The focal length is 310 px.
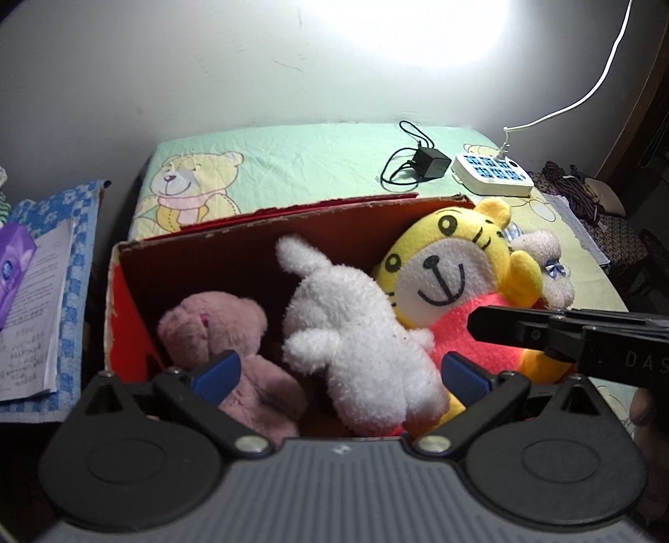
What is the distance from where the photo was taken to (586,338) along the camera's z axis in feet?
0.29

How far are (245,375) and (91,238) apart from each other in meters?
0.38

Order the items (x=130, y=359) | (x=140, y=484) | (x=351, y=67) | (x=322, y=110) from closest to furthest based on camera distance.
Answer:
(x=140, y=484)
(x=130, y=359)
(x=351, y=67)
(x=322, y=110)

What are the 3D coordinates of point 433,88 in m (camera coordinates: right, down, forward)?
(0.201, -0.424, 0.585)

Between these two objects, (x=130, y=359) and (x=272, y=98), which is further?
(x=272, y=98)

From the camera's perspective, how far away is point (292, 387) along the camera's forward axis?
177 mm

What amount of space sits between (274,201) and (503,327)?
35.3cm

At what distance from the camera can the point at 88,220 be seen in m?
0.35

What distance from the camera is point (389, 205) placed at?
0.24 metres

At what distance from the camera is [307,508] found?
41 mm

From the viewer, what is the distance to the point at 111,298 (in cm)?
14.5

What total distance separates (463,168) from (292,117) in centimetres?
34.3

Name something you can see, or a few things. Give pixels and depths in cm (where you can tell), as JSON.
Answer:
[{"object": "yellow tiger plush", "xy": [443, 267], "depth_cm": 21.2}, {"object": "pink bear", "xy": [213, 330], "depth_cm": 16.1}, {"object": "red cardboard box", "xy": [124, 317], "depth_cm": 16.0}, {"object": "baby-print cloth", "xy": [292, 158], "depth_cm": 48.5}, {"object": "white power strip", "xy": [494, 172], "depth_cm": 50.9}, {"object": "white plush", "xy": [355, 334]}]

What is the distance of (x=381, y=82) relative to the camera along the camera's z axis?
0.55 metres

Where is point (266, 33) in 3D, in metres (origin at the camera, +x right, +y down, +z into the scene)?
(-0.132, -0.416, 0.397)

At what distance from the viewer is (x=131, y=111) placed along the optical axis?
0.41 meters

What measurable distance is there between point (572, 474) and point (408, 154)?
58.3cm

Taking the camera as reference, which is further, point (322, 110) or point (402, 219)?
point (322, 110)
